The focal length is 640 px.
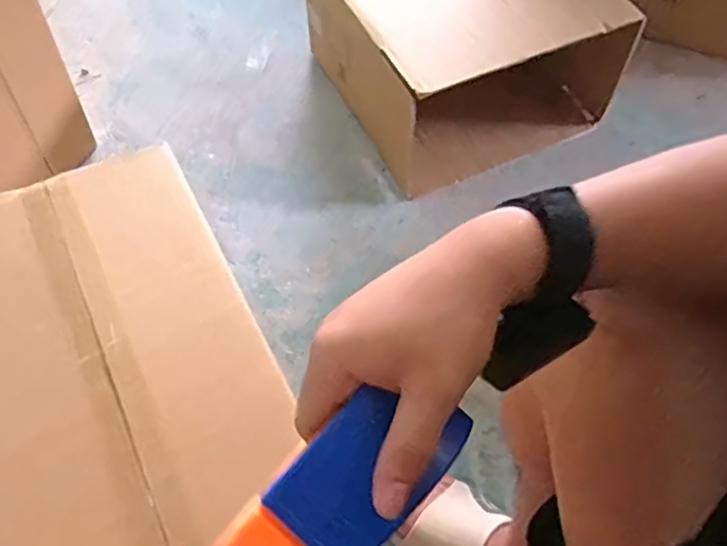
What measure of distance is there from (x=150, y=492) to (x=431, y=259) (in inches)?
9.72

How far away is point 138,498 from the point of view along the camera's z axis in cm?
40.3

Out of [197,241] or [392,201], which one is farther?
[392,201]

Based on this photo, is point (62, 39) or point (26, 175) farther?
point (62, 39)

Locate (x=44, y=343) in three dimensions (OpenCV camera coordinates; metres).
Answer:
(-0.238, 0.053, 0.455)

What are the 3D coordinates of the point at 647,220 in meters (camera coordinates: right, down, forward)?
(0.176, -0.032, 0.415)

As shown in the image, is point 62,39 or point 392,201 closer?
point 392,201

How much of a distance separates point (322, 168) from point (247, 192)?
14.1cm

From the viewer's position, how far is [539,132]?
1213 millimetres

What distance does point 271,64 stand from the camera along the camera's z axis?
1.260 metres

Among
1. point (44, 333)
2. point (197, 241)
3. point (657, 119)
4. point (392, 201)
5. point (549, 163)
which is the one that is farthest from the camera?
point (657, 119)

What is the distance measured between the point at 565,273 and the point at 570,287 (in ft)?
0.035

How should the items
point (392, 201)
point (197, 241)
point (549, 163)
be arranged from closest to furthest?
point (197, 241) < point (549, 163) < point (392, 201)

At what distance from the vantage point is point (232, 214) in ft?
3.467

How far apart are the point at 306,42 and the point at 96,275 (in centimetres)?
92.1

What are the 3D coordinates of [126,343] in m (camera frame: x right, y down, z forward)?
(-0.177, 0.053, 0.461)

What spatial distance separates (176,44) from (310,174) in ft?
1.367

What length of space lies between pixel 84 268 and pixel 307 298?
1.686ft

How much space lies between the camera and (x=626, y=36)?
1002 mm

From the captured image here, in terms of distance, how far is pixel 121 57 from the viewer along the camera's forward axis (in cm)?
124.7

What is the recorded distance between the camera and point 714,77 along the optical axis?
4.281 feet

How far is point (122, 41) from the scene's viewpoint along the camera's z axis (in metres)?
1.252

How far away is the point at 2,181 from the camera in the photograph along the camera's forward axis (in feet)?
3.128
